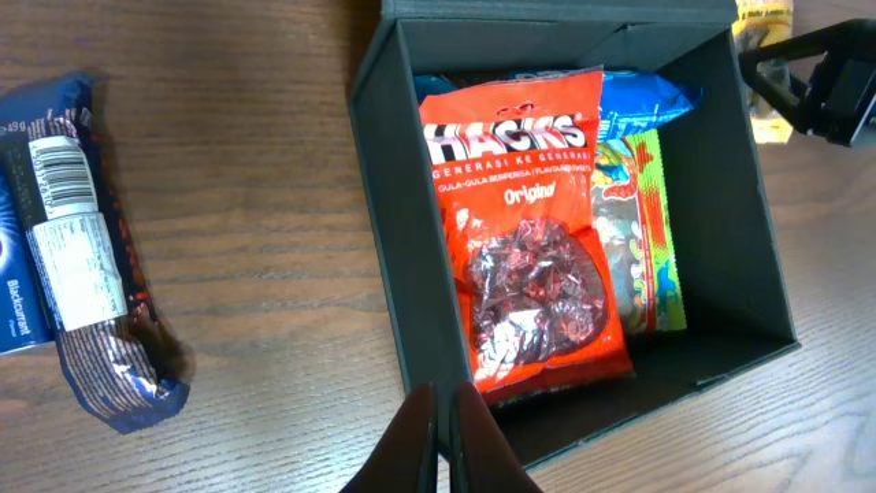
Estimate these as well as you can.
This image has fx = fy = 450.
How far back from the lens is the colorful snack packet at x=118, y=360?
Around 6.5 in.
